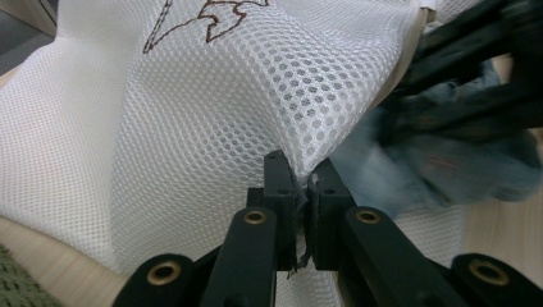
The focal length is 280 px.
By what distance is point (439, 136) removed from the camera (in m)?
0.17

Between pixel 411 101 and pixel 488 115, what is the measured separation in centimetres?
4.7

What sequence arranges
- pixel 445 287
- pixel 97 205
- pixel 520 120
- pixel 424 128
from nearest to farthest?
pixel 445 287 → pixel 520 120 → pixel 424 128 → pixel 97 205

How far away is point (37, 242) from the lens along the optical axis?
0.21 m

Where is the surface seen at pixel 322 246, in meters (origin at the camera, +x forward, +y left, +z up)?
(0.076, -0.014, -0.025)

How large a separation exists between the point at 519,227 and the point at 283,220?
0.26 metres

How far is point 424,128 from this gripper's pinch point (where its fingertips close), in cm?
10.4

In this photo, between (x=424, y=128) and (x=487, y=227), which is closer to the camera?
(x=424, y=128)

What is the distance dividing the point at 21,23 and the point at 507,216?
2211 millimetres

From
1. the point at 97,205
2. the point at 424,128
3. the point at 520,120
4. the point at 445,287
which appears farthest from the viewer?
the point at 97,205

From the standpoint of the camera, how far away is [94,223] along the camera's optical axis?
0.709 feet

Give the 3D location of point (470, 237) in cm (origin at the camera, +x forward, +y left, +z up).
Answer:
(22.8, -16.5, -6.9)

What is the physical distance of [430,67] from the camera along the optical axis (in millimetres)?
161

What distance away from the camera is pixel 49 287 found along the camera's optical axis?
0.637ft

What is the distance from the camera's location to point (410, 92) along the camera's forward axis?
17.6cm

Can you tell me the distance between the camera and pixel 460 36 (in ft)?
0.50

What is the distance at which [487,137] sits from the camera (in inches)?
5.71

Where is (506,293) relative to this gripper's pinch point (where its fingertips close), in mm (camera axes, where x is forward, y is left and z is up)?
(-61, -35, -19)

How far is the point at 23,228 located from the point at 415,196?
30.1 centimetres

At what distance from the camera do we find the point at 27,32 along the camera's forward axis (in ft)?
4.94

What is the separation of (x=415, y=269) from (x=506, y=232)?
0.828 feet

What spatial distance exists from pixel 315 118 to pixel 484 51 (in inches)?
4.53

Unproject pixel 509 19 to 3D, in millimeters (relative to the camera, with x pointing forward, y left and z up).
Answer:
(133, -114, 65)

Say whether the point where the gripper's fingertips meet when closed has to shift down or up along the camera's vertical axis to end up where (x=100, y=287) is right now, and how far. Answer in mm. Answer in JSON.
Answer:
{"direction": "down", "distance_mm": 88}

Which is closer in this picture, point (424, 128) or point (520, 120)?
point (520, 120)

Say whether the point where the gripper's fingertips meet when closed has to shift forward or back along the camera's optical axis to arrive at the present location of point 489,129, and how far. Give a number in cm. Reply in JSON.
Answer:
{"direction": "forward", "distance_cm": 2.9}

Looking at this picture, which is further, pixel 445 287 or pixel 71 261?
pixel 71 261
